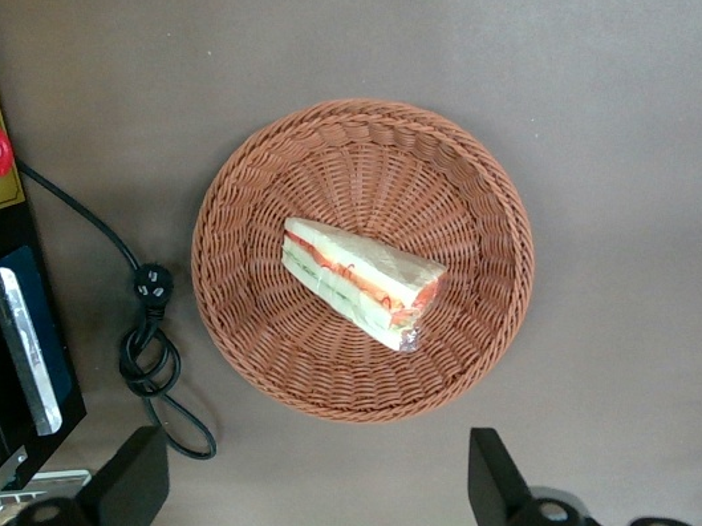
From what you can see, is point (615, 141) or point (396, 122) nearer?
point (396, 122)

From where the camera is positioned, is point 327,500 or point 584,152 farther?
point 327,500

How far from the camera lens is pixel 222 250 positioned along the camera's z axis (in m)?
0.458

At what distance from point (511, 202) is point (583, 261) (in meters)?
0.130

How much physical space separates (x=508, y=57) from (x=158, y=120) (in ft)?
1.015

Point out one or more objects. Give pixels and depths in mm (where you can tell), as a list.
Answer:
- round reddish-brown basket [238, 290]: 484 mm
- sandwich [360, 283]: 394 mm
- coiled black cable [151, 343]

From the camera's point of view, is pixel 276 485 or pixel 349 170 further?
pixel 276 485

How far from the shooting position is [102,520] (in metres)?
0.112

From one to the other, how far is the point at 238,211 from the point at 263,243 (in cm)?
4.1

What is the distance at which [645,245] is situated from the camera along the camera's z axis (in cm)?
48.6

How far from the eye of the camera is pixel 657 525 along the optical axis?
0.095m

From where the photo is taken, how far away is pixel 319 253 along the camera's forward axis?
42.2 centimetres

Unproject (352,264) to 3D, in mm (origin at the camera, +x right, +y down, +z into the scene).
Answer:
(1, 2, 402)

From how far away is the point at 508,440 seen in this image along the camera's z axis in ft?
1.837

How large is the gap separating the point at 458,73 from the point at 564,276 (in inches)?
8.60

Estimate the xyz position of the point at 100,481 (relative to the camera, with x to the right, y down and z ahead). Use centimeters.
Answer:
(-5.8, 5.0, 11.8)

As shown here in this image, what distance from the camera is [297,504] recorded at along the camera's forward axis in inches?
23.31

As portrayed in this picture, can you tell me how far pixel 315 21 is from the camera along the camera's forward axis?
0.431 m
